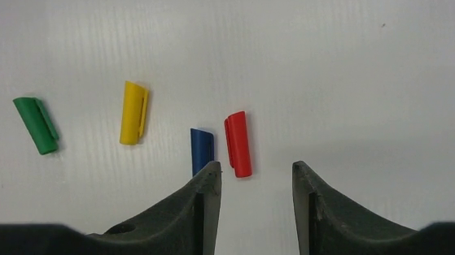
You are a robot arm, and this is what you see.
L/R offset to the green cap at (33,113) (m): 0.151 left
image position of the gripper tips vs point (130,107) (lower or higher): lower
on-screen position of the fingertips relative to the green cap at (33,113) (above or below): below
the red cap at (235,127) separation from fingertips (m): 0.057
